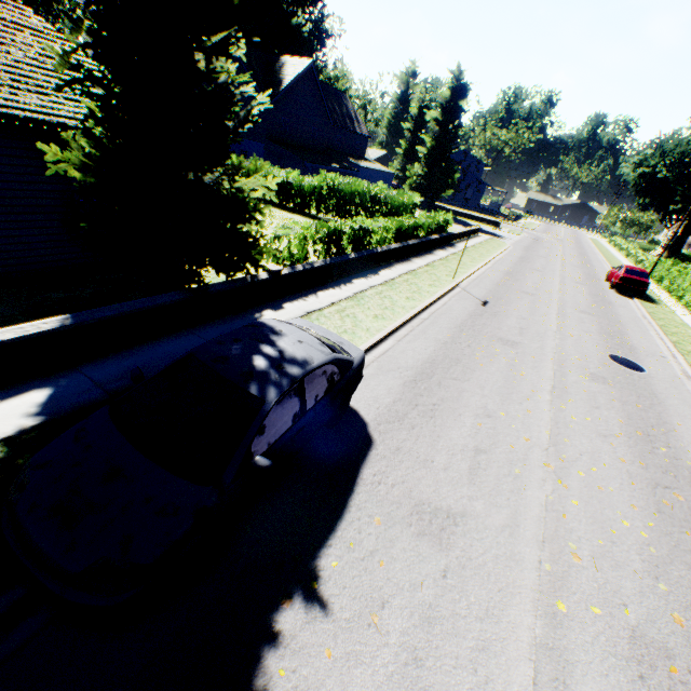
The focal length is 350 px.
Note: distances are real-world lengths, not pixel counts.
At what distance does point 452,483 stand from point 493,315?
9.45 meters

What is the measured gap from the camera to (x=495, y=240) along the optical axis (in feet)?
109

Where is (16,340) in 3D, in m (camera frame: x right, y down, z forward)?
(-5.01, -0.07, 5.27)

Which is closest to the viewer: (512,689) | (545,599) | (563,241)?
(512,689)

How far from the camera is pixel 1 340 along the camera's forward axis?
5105mm

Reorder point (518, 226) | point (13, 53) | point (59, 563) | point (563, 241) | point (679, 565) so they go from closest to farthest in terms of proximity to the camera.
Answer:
1. point (59, 563)
2. point (679, 565)
3. point (13, 53)
4. point (563, 241)
5. point (518, 226)

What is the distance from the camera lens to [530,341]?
38.6 ft

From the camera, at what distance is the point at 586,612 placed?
13.7 ft

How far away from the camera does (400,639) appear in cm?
355

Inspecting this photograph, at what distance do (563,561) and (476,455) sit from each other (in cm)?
190

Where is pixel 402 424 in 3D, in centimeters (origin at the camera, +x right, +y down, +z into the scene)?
(108, 151, 656)

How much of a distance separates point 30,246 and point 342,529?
960 cm

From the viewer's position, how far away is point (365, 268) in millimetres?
15102

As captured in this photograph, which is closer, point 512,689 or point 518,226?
point 512,689

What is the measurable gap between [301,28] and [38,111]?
46.2 meters

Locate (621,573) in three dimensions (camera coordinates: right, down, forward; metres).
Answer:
(3.79, 3.14, 4.75)

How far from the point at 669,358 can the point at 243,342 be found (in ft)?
53.7

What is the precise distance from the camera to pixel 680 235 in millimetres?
46500

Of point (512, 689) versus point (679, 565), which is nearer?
point (512, 689)

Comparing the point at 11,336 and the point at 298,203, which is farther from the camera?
the point at 298,203

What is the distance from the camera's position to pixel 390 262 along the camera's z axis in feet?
55.4

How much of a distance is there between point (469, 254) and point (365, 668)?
2373 centimetres

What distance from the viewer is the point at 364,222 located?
49.0 ft
